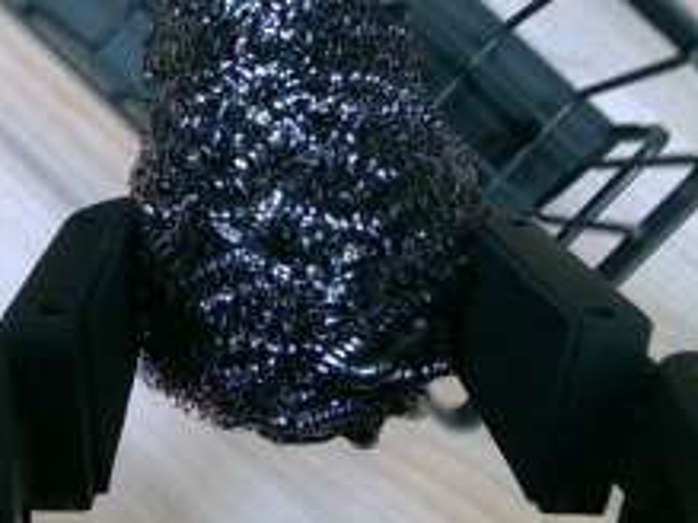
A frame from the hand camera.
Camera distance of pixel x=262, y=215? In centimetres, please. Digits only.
7.6
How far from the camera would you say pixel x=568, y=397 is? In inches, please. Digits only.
3.1
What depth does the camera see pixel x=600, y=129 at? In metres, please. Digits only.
0.210
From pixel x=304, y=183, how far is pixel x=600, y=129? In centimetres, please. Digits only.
15.5
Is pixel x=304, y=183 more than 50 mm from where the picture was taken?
Yes.
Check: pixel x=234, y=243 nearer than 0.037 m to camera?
No.
